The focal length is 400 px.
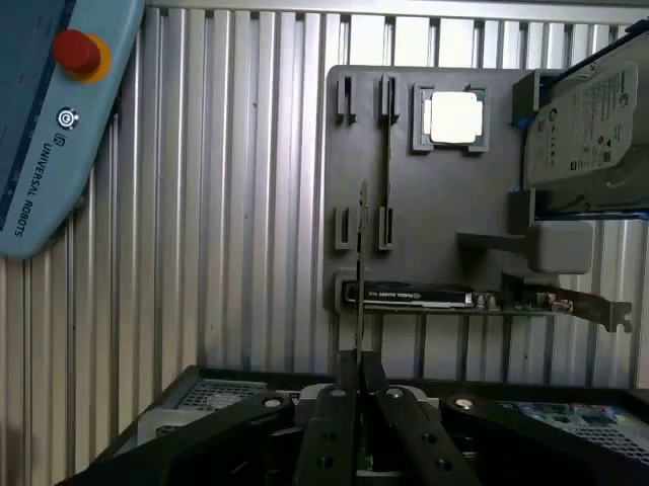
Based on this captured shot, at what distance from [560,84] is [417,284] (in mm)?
184

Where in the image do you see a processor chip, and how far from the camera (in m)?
(454,117), 0.333 m

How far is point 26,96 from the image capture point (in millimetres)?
314

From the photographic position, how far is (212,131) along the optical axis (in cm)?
35.3

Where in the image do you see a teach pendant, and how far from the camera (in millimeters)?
(51,122), 313 millimeters

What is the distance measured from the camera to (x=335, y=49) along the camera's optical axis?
35.1cm

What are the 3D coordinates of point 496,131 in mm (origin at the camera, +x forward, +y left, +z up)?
(346, -151, 102)

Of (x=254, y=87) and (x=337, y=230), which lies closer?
(x=337, y=230)

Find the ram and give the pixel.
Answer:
(362, 262)

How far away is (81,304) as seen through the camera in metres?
0.358

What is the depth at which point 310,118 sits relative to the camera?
0.353m

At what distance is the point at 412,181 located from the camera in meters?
0.348

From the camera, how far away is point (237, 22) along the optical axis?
35.0 centimetres

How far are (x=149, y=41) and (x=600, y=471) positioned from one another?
0.411 meters

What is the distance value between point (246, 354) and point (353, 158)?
200 millimetres

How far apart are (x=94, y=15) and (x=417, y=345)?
0.381m

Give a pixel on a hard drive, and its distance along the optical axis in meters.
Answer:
[584,132], 0.267 meters

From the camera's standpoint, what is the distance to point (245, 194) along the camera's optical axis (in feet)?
1.170

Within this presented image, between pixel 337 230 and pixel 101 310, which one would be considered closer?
pixel 337 230

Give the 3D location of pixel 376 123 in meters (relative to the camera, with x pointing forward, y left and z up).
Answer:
(0.347, -0.046, 0.109)

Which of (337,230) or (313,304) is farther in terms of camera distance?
(313,304)
